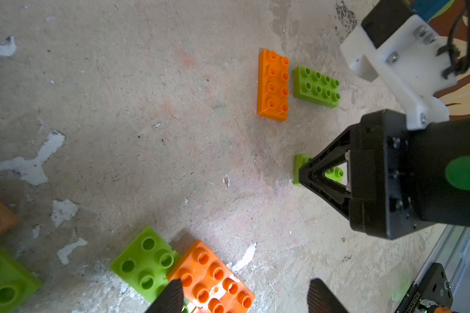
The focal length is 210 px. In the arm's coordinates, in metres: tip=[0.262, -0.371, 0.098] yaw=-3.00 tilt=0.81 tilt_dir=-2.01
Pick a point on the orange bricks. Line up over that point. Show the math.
Orange bricks: at (216, 290)
Spot straight below the gripper: (203, 262)
Gap right in the image ≈ 0.012 m
Gap up in the image ≈ -0.020 m
Image right, in the arm's axes = (cos(yaw), sin(yaw)) = (cos(-3.00), sin(-3.00)) = (-0.990, -0.141)
Image up, in the arm's axes = (-sin(yaw), cos(yaw)) = (0.141, -0.990)
Move = gap right × image right + gap up × image up = 0.012 × (-0.990, -0.141) + (-0.020) × (0.141, -0.990) = (-0.015, 0.018) m
Goal = tip + move = (0.262, -0.371) + (-0.015, 0.018) = (0.247, -0.353) m
Distance to move = √((-0.015)² + 0.018²) = 0.023 m
Lined up to begin with (within 0.02 m)? 0.023 ≥ 0.02, so no
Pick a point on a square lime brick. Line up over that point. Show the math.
Square lime brick: at (143, 263)
Spot straight below the gripper: (203, 262)
Gap right in the image ≈ -0.037 m
Gap up in the image ≈ 0.001 m
Image right, in the arm's axes = (cos(yaw), sin(yaw)) = (cos(-3.00), sin(-3.00)) = (-0.990, -0.141)
Image up, in the arm's axes = (-sin(yaw), cos(yaw)) = (0.141, -0.990)
Move = gap right × image right + gap up × image up = -0.037 × (-0.990, -0.141) + 0.001 × (0.141, -0.990) = (0.037, 0.004) m
Goal = tip + move = (0.262, -0.371) + (0.037, 0.004) = (0.299, -0.367) m
Distance to move = √(0.037² + 0.004²) = 0.037 m
Lined up to begin with (within 0.02 m)? 0.037 ≥ 0.02, so no
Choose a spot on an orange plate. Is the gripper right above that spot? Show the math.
Orange plate: at (272, 85)
Spot straight below the gripper: (203, 262)
Gap right in the image ≈ 0.065 m
Gap up in the image ≈ 0.147 m
Image right, in the arm's axes = (cos(yaw), sin(yaw)) = (cos(-3.00), sin(-3.00)) = (-0.990, -0.141)
Image up, in the arm's axes = (-sin(yaw), cos(yaw)) = (0.141, -0.990)
Move = gap right × image right + gap up × image up = 0.065 × (-0.990, -0.141) + 0.147 × (0.141, -0.990) = (-0.044, -0.155) m
Goal = tip + move = (0.262, -0.371) + (-0.044, -0.155) = (0.218, -0.526) m
Distance to move = √((-0.044)² + (-0.155)²) = 0.161 m
Lined up (within 0.02 m)? 0.161 ≥ 0.02, so no
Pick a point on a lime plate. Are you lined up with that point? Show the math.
Lime plate: at (317, 85)
Spot straight below the gripper: (203, 262)
Gap right in the image ≈ 0.132 m
Gap up in the image ≈ 0.167 m
Image right, in the arm's axes = (cos(yaw), sin(yaw)) = (cos(-3.00), sin(-3.00)) = (-0.990, -0.141)
Image up, in the arm's axes = (-sin(yaw), cos(yaw)) = (0.141, -0.990)
Move = gap right × image right + gap up × image up = 0.132 × (-0.990, -0.141) + 0.167 × (0.141, -0.990) = (-0.107, -0.184) m
Goal = tip + move = (0.262, -0.371) + (-0.107, -0.184) = (0.155, -0.555) m
Distance to move = √((-0.107)² + (-0.184)²) = 0.213 m
Lined up (within 0.02 m)? 0.213 ≥ 0.02, so no
